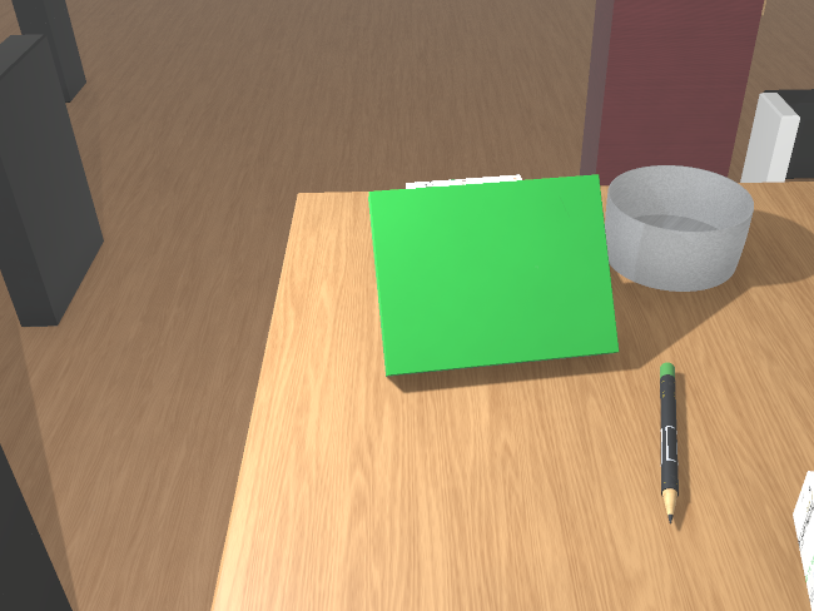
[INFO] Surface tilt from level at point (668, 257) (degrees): 88°
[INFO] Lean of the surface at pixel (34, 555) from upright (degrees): 0°
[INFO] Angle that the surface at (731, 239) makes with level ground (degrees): 89°
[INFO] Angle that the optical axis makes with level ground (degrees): 35°
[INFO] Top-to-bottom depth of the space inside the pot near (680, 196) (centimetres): 4.3 cm
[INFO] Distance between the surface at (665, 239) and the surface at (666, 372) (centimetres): 11.4 cm
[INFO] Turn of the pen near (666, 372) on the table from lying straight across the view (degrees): 77°
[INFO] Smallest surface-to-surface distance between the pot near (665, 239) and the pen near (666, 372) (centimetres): 9.8 cm
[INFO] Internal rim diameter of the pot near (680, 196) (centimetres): 10.6 cm
